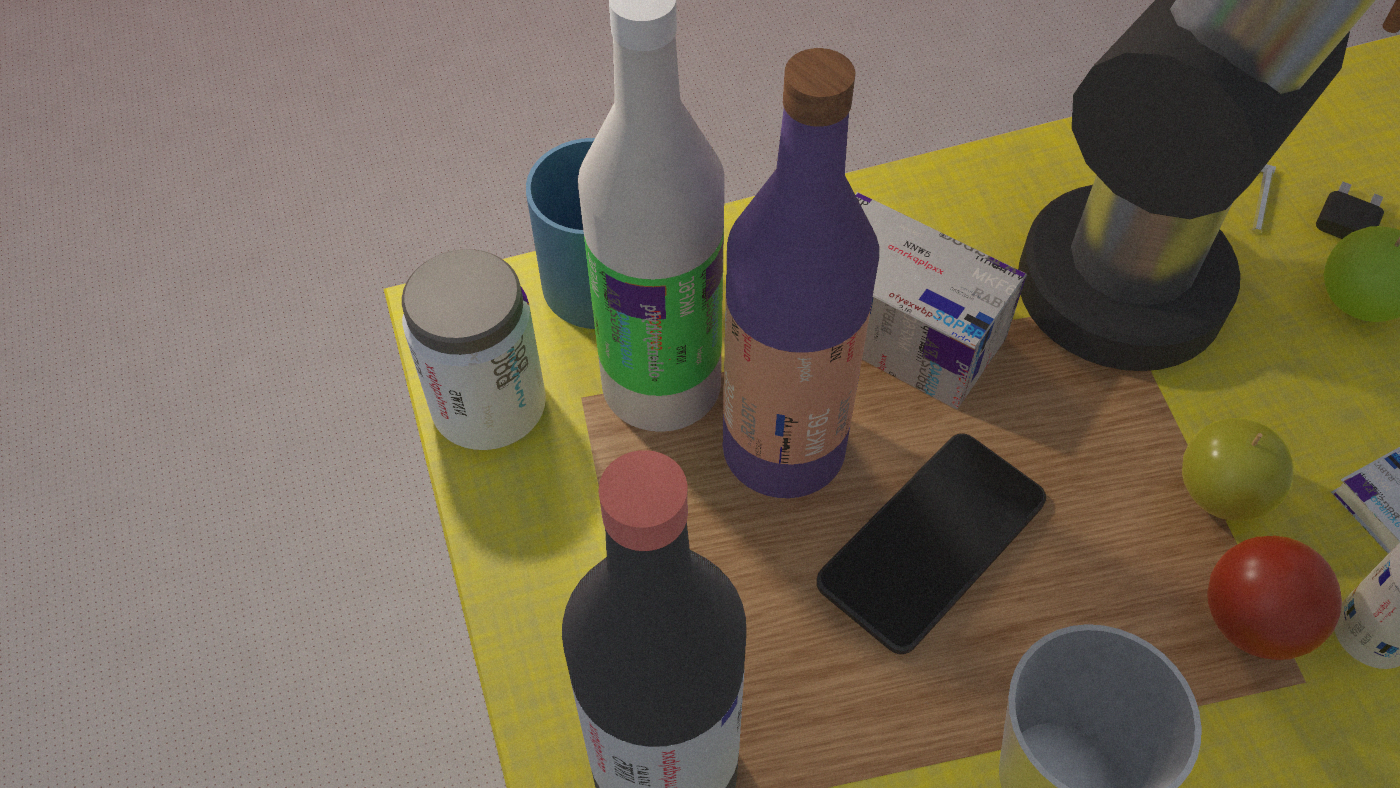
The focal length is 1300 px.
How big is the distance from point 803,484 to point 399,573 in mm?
966

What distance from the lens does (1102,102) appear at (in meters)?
0.70

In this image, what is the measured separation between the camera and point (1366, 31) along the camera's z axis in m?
2.16

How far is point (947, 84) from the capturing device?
209.4 cm

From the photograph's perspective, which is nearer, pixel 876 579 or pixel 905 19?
pixel 876 579

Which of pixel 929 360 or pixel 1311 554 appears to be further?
pixel 929 360

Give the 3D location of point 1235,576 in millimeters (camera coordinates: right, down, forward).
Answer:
(285, 97, 692)

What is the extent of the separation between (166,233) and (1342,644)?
170.3 centimetres

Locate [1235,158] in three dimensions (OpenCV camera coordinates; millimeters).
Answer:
(275, -121, 666)

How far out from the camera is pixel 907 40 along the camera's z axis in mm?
2153

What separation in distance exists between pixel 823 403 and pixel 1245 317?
0.34 m

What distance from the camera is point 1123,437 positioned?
0.80m

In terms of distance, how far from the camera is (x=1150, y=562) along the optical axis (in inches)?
29.73

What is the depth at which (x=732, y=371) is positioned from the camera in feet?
2.31

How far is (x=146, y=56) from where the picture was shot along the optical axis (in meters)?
2.14

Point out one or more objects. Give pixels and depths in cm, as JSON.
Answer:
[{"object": "box", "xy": [935, 306], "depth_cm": 77.6}]

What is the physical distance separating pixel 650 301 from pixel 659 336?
32mm

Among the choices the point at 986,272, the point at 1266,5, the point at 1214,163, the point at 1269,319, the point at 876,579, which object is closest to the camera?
the point at 1266,5
